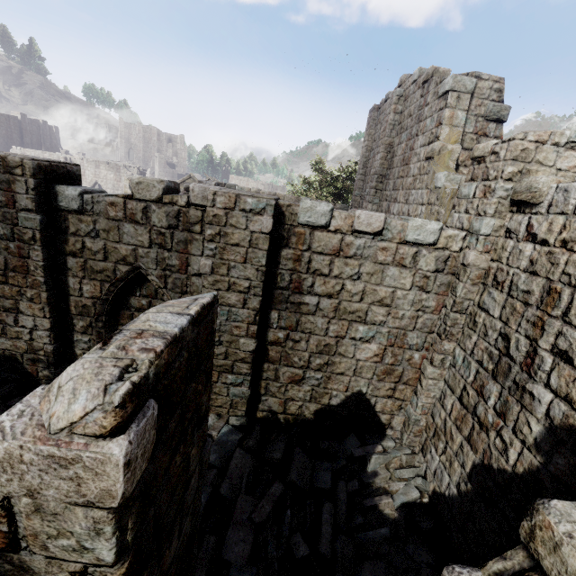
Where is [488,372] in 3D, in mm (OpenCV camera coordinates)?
(3650, 1534, 5250)

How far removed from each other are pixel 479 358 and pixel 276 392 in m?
4.49

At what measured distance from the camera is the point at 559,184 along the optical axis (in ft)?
14.5

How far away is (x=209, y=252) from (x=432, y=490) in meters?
7.03

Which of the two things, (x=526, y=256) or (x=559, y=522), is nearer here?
(x=559, y=522)

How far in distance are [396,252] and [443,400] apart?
3500 millimetres

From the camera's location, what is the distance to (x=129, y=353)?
1.16 m

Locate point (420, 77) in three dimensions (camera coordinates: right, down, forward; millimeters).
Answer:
(5175, -8192, 11227)

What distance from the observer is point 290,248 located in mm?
6102

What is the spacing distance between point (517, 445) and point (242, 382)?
5.15m

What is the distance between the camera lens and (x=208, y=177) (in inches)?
1256

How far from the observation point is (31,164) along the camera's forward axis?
215 inches

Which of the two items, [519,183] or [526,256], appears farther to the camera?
[519,183]

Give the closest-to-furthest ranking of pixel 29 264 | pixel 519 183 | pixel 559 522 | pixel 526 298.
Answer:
pixel 559 522
pixel 526 298
pixel 519 183
pixel 29 264

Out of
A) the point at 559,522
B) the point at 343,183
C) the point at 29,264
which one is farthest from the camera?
the point at 343,183

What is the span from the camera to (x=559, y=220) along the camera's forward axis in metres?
4.32

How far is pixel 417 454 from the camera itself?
7156 millimetres

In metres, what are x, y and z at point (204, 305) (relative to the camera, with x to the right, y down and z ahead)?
(-0.52, 0.11, 1.80)

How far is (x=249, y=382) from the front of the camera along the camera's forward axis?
22.2 feet

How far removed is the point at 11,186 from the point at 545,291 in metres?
9.55

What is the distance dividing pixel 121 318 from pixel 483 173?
8681 mm

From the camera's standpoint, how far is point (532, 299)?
15.0 ft
